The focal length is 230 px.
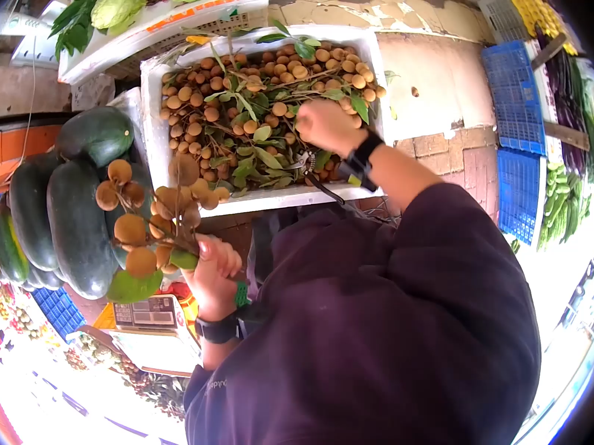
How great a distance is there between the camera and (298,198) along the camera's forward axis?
451 mm

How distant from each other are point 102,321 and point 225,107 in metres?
1.42

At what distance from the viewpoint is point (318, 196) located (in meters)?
0.45

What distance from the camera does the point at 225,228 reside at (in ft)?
3.33

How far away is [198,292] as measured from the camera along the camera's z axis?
213mm

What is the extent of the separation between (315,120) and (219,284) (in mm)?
249

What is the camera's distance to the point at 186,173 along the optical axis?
0.17m

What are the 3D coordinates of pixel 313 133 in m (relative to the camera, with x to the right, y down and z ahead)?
(0.026, -0.129, 0.311)

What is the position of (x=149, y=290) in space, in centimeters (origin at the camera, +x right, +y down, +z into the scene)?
(-12.1, 5.8, 15.5)

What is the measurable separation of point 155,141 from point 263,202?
26.9 cm

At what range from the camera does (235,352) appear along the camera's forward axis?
7.80 inches

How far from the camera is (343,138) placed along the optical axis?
0.29m

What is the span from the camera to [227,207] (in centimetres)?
43.5

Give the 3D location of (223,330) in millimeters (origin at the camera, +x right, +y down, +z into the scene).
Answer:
(-85, 128, 236)

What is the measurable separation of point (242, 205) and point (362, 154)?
254 millimetres

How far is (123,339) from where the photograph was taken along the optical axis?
518 millimetres

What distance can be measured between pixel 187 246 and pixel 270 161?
0.30 meters
